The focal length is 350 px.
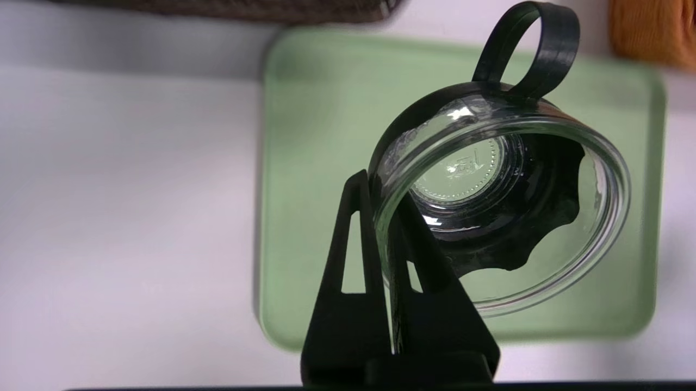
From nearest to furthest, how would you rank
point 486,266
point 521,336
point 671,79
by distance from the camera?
1. point 486,266
2. point 521,336
3. point 671,79

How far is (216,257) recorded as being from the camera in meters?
0.291

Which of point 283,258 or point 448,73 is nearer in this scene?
point 283,258

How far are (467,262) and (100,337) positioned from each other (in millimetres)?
289

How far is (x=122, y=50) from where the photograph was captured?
27.7 centimetres

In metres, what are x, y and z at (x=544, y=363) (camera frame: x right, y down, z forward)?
(0.192, 0.161, 0.339)

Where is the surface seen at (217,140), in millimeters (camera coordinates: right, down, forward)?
(-108, -48, 290)

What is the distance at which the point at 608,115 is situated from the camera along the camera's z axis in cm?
34.6

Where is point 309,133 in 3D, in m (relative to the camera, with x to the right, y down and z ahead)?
(-0.033, -0.055, 0.301)

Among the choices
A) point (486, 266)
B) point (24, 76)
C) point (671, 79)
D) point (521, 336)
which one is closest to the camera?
point (486, 266)

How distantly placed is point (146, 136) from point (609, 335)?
47.1 centimetres

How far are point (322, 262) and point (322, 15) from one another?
0.623ft

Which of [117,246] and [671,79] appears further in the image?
[671,79]

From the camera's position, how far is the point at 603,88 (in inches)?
13.53

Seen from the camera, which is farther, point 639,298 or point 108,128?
point 639,298

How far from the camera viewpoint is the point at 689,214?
36.3cm

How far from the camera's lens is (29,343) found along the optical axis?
10.65 inches

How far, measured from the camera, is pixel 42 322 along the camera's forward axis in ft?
0.892

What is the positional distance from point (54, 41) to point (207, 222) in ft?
0.599

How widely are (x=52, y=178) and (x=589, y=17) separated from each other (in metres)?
0.503

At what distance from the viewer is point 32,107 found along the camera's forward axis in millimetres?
268

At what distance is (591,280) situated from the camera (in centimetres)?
34.5

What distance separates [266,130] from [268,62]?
5.7cm
